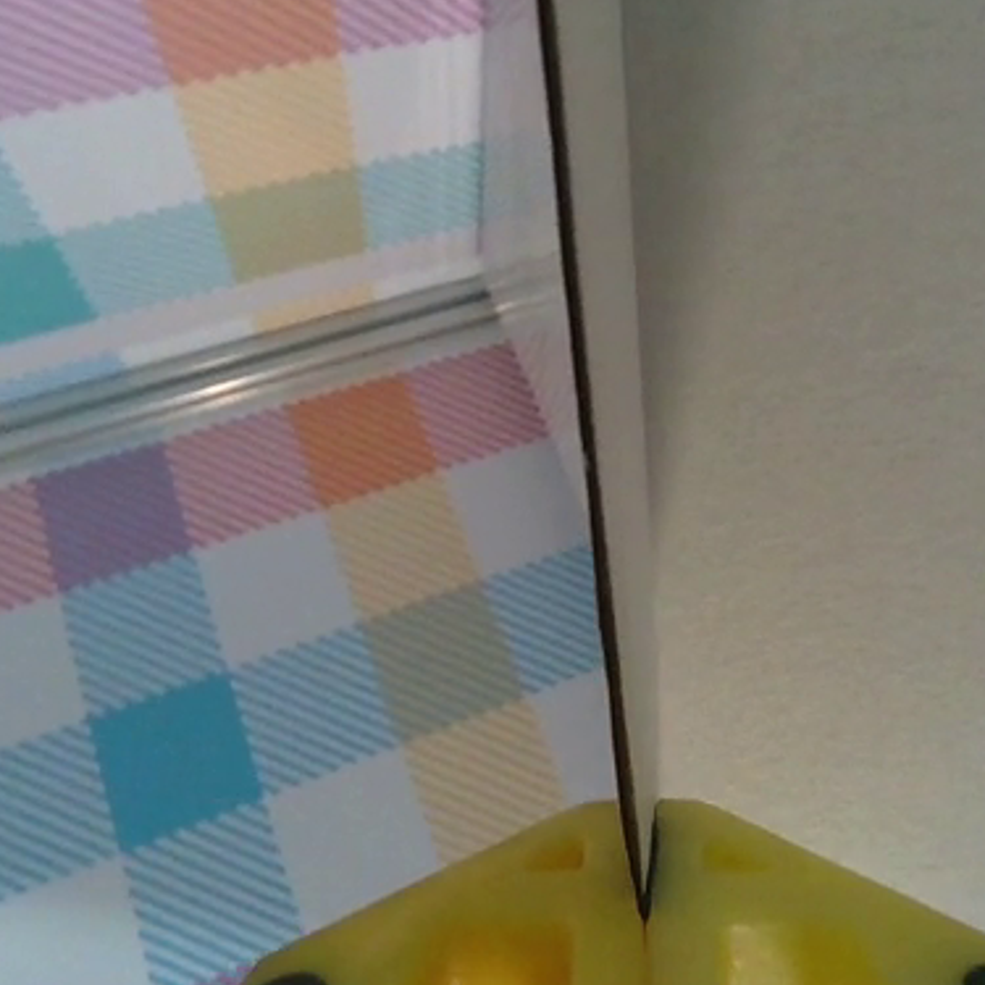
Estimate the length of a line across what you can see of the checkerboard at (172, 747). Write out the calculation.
Physical size ≈ 35.0 cm
Endpoints: (87, 461), (238, 969)
Size in pixels = √((238 − 87)² + (969 − 461)²) = 530 px
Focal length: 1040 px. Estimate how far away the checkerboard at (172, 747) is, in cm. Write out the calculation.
Depth = focal length × physical size ÷ size in pixels = 1040 × 35.0 ÷ 530 = 68.7 cm
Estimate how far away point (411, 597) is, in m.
0.706
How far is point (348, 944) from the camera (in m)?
0.068
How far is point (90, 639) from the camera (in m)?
0.665
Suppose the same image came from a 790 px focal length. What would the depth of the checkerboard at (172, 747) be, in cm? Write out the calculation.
Depth = focal length × physical size ÷ size in pixels = 790 × 35.0 ÷ 530 = 52.2 cm
